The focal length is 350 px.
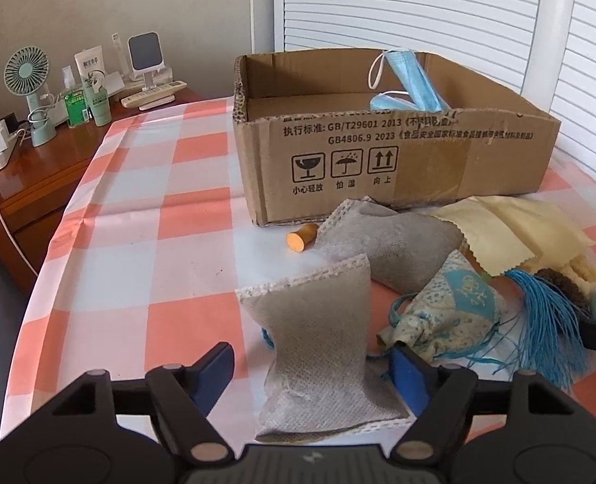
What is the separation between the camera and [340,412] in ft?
0.40

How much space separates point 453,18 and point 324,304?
22.13 inches

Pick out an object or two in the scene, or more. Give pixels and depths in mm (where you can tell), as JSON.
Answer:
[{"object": "open cardboard box", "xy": [391, 158], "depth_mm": 206}, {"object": "fan", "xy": [28, 79]}, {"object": "checked tablecloth", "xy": [138, 280], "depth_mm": 196}, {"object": "grey mesh pouch", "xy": [321, 327]}, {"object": "blue patterned sachet", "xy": [452, 313], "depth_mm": 142}, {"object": "blue face mask", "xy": [410, 84], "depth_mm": 269}]

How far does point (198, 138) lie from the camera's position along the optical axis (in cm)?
33.6

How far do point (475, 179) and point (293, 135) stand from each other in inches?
5.38

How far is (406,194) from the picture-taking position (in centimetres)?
22.6

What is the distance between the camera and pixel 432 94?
0.27m

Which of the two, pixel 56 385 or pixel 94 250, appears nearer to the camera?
pixel 56 385

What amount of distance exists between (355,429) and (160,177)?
0.25 metres

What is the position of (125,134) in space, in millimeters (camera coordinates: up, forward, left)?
(128, 361, 201)

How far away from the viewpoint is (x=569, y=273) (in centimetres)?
17.4

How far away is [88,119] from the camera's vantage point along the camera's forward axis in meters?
0.56

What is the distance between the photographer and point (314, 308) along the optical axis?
0.13m

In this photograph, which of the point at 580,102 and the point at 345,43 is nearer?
the point at 580,102

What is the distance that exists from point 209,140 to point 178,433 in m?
0.31

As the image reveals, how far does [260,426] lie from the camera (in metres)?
0.12

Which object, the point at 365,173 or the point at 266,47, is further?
the point at 266,47

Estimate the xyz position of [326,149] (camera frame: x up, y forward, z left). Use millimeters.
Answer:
(53, 194, -16)
